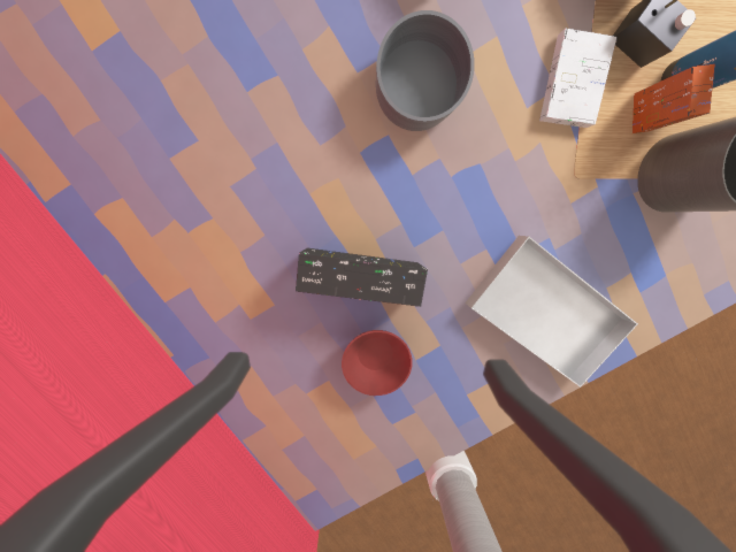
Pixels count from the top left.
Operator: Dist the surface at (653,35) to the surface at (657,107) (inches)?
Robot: About 3.5 inches.
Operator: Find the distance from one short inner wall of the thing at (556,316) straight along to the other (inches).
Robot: About 9.7 inches.
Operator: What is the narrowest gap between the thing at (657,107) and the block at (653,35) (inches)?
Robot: About 1.3 inches.
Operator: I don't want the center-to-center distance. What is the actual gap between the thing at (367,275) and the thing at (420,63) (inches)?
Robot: About 7.6 inches.
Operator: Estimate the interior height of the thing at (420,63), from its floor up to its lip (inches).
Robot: About 1.9 inches.
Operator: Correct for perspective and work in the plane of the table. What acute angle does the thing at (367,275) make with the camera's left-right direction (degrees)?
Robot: About 8°.
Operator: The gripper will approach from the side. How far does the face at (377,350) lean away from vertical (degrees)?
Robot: About 90°.
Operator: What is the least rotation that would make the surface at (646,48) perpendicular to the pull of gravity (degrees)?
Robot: About 90°.
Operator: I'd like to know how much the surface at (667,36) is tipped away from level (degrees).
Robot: About 1°.
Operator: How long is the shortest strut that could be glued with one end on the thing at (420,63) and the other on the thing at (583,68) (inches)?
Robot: About 5.1 inches.
